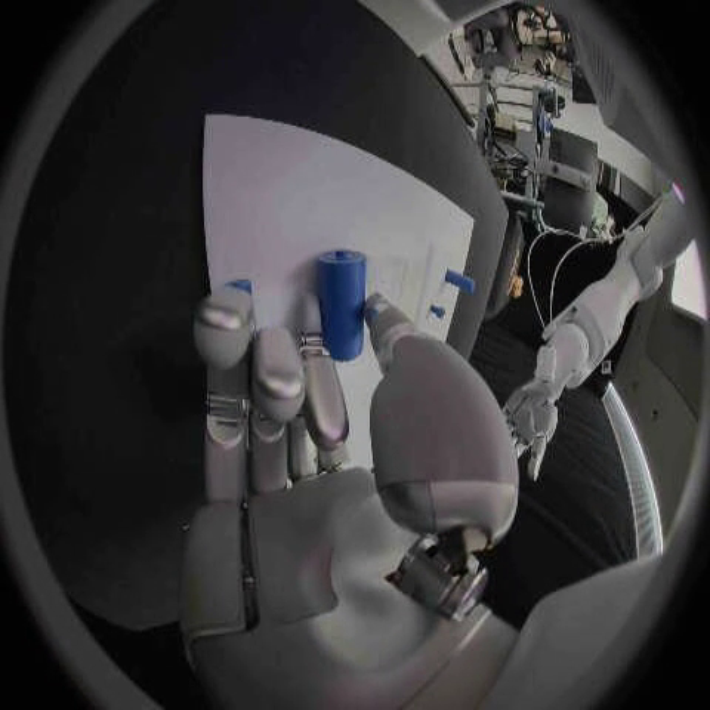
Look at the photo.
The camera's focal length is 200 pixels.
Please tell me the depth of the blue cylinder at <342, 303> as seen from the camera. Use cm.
12.1cm
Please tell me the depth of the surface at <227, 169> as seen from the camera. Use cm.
7.1cm
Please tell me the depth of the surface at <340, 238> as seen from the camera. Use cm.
13.2cm
